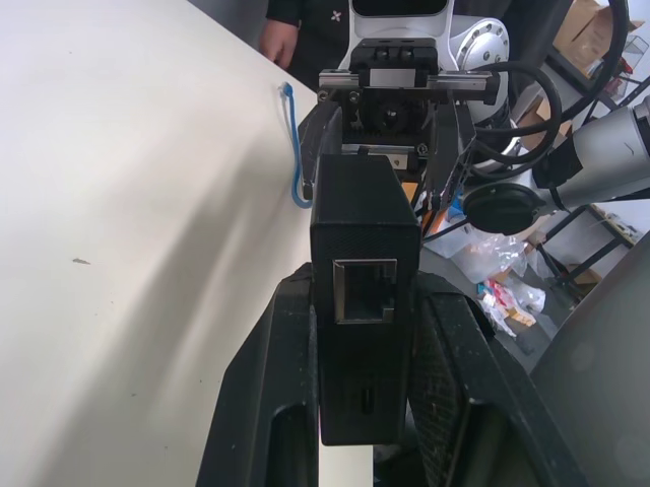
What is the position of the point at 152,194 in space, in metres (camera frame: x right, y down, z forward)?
(-0.103, -0.031, 0.240)

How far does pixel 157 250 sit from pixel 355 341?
16.5 cm

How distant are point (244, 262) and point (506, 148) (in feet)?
0.668

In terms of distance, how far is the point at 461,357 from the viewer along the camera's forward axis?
0.207 feet

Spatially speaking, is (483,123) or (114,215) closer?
(114,215)

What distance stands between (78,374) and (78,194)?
10.0cm

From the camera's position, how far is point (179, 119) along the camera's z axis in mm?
314

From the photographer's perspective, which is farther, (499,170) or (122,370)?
(499,170)

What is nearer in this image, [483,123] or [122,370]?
[122,370]

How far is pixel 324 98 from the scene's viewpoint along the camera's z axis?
0.611ft

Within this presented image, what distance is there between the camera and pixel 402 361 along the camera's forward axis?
81 millimetres

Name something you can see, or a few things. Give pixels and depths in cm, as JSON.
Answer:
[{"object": "box", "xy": [363, 253], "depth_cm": 7.4}]

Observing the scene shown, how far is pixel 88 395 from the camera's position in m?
0.149

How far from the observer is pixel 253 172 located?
33.0 cm

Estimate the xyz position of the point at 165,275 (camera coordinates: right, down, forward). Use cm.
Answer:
(-8.2, 1.6, 20.6)

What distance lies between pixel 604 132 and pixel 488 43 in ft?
0.390

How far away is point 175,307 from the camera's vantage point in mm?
197

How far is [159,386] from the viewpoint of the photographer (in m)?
0.168
